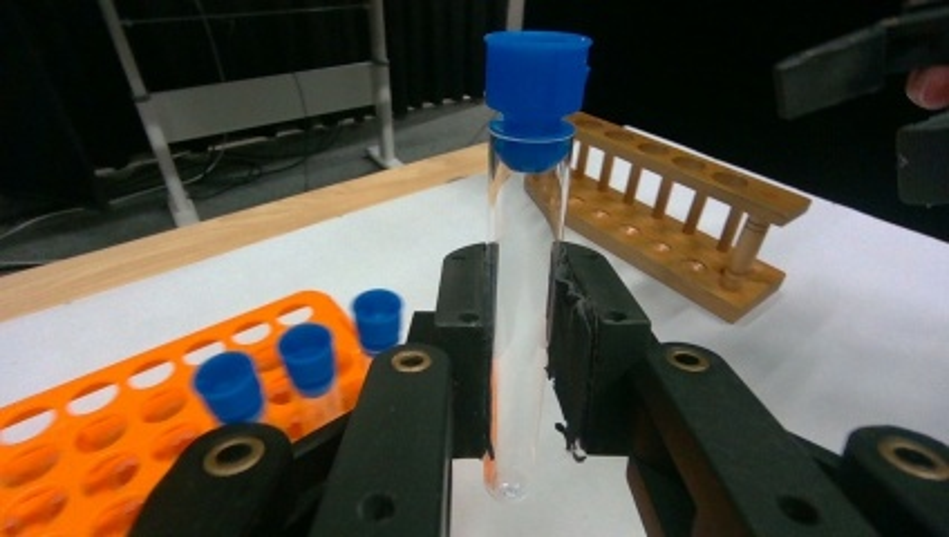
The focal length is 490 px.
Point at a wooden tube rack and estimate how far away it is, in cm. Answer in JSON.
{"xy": [706, 265], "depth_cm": 35.9}
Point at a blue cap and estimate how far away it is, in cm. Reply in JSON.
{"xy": [305, 345], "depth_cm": 14.2}
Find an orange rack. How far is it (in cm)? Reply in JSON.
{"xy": [97, 435], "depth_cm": 19.3}
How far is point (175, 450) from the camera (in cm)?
18.9
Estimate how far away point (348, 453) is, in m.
0.053
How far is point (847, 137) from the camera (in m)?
0.873
